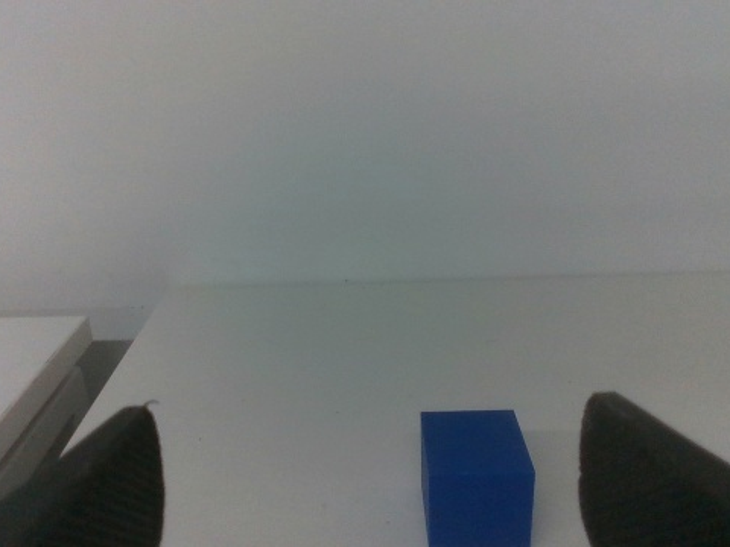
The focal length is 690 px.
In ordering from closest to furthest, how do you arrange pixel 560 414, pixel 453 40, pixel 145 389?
pixel 560 414 → pixel 145 389 → pixel 453 40

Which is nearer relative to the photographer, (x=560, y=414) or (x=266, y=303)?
(x=560, y=414)

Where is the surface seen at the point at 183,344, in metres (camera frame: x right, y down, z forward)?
(-0.147, 0.057, 0.554)

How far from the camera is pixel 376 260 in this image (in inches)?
25.15

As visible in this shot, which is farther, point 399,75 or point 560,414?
point 399,75

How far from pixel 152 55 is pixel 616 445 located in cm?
55.0

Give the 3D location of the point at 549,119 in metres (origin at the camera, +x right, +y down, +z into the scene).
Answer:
(0.154, -0.129, 0.582)

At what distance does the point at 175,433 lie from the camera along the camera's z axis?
1.459 feet

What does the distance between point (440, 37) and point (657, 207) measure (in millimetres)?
242

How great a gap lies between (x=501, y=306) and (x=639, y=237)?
145mm

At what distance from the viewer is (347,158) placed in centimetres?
60.0

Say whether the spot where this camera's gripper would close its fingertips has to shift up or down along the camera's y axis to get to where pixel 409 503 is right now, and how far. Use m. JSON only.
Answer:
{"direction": "down", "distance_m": 0.096}

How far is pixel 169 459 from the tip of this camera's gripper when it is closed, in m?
0.335

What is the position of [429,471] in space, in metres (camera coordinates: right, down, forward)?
(0.030, 0.092, 0.319)

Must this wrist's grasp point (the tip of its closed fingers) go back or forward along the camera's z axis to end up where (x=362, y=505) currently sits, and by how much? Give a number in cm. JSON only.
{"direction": "forward", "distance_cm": 26.1}

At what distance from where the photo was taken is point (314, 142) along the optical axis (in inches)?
23.38

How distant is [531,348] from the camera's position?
526mm

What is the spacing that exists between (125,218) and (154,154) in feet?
0.225

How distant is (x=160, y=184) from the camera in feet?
2.010

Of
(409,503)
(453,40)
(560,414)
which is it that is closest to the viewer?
(409,503)

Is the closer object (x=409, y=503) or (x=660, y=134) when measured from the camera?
(x=409, y=503)

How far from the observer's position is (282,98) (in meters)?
0.579

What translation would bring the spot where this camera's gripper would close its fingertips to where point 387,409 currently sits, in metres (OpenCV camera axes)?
(0.014, 0.060, 0.342)

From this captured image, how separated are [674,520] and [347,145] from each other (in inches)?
20.79

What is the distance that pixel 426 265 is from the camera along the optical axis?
639 millimetres

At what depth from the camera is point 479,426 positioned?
34.9 cm

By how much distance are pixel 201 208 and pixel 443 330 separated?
0.244 metres
